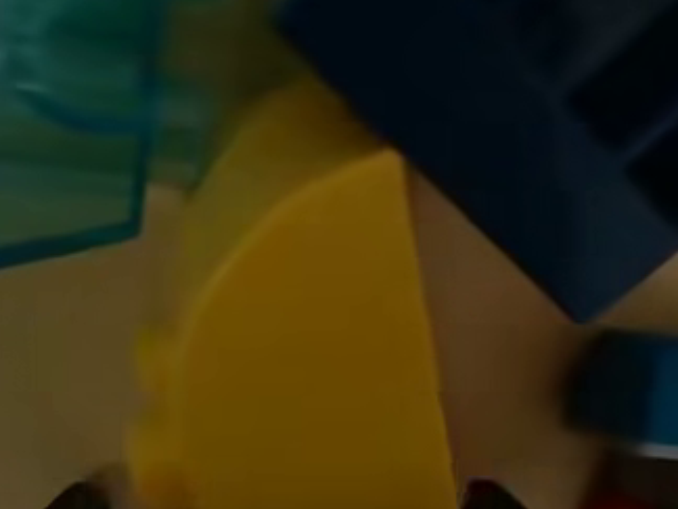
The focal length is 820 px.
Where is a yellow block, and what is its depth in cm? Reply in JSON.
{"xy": [289, 438], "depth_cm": 6.6}
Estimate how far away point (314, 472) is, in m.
0.067
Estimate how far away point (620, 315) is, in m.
0.102
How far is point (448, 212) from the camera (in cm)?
9.4
